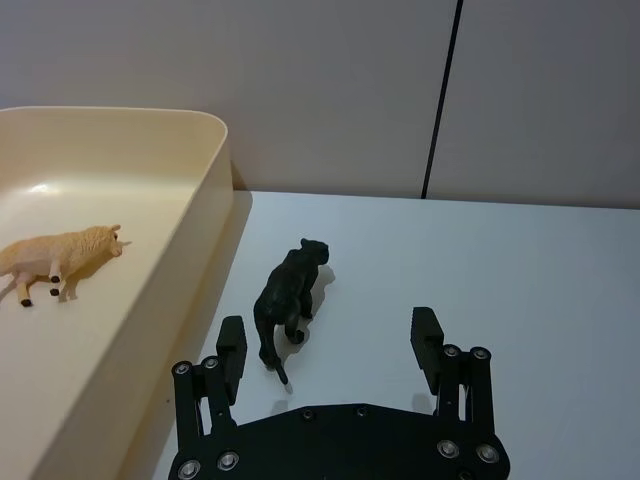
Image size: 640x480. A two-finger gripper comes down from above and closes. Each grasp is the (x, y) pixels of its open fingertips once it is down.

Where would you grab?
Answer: [[257, 294], [320, 311]]

